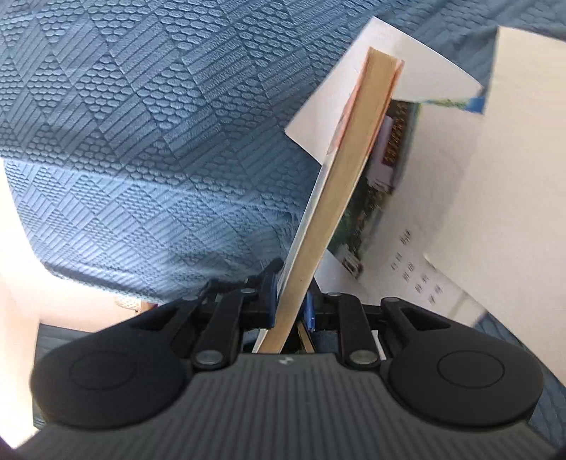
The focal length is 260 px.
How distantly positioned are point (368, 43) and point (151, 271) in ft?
1.687

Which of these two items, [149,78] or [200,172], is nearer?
[149,78]

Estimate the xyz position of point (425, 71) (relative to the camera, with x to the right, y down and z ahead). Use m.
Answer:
(0.123, -0.132, 0.182)

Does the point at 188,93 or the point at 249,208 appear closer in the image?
the point at 188,93

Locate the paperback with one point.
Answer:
(340,198)

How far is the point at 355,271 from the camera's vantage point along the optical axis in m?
0.245

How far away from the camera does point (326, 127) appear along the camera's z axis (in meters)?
0.294

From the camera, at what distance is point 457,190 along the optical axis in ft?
0.509

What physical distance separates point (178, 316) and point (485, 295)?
17.1 cm

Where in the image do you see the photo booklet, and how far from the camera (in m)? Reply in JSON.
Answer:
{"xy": [375, 198], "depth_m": 0.232}

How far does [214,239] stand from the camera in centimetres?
42.0

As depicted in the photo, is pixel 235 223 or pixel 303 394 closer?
pixel 303 394

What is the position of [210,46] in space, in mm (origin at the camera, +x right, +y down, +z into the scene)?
(-78, -172, 209)

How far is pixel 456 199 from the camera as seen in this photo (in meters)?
0.156

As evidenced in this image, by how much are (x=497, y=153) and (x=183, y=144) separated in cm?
29.7

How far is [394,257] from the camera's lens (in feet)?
0.666

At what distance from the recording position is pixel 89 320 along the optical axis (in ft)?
7.235

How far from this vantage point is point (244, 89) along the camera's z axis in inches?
10.04

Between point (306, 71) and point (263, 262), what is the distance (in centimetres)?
32.1
